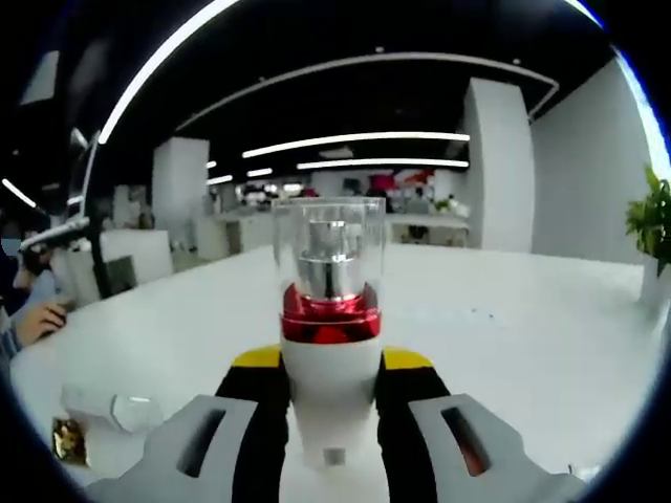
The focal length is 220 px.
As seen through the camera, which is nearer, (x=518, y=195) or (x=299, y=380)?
(x=299, y=380)

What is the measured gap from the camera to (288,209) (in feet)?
0.25

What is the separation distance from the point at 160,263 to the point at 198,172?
3.23 m

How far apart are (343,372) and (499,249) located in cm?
265.0

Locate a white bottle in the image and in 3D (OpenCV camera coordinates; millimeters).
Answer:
[328,356], at (-2, 38, 73)

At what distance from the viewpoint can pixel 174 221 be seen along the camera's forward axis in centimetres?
344.3

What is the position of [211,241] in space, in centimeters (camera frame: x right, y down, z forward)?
(-201.2, -14.9, 328.1)

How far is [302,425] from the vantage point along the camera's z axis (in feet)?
0.27

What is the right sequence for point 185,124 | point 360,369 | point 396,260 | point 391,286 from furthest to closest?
point 185,124 → point 396,260 → point 391,286 → point 360,369

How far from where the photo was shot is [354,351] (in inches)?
2.91

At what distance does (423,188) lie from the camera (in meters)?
4.39

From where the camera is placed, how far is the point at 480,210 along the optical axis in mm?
2092

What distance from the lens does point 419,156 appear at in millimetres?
4267

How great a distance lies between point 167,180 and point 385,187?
4613mm

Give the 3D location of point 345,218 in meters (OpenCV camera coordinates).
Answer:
(0.004, -0.011, 0.074)

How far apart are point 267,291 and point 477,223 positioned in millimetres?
2577

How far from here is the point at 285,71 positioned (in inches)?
83.19

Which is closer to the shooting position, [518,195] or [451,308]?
[451,308]
